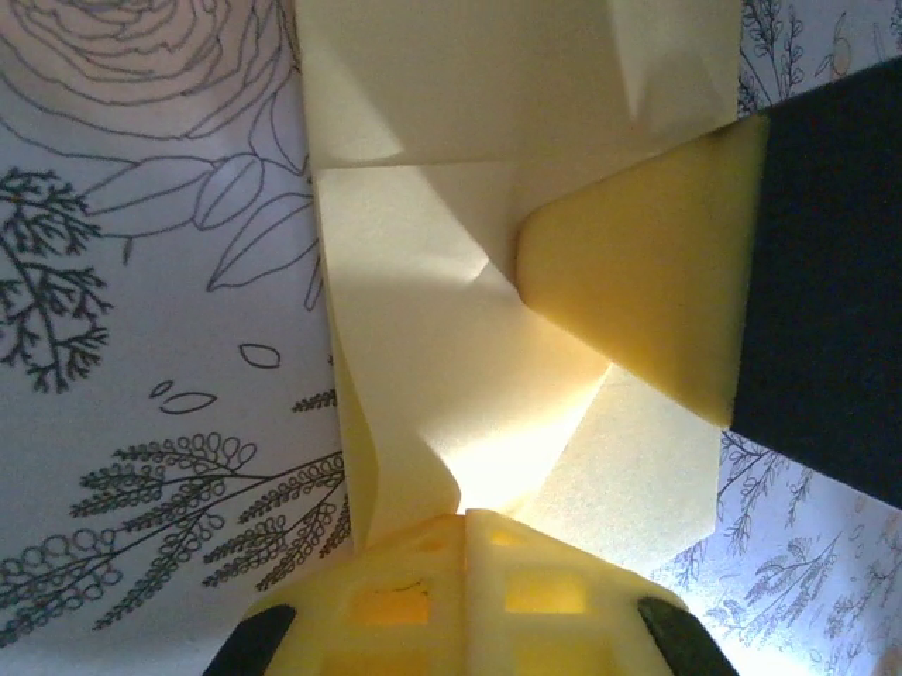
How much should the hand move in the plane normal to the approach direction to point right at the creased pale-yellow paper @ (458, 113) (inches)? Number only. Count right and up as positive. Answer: [-0.1, 2.6]
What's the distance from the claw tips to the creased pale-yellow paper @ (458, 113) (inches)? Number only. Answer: 2.7
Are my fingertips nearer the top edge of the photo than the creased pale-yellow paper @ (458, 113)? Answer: no
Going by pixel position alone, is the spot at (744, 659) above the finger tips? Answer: no
